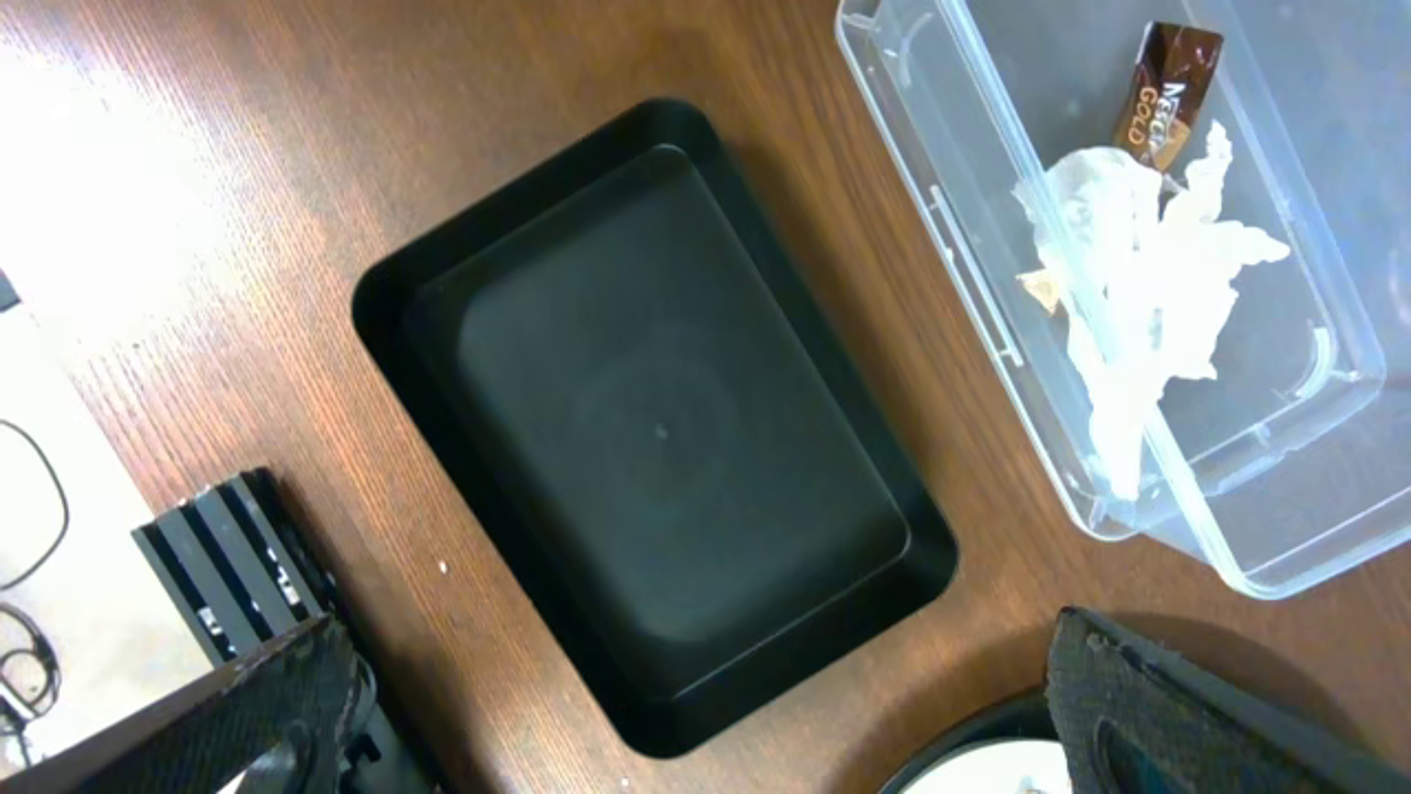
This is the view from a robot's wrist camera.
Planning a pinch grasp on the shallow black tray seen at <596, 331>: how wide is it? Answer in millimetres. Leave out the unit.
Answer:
197
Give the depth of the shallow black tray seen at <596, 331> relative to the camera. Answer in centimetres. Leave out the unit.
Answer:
36.4
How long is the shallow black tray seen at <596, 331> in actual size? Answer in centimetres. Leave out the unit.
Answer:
28.1
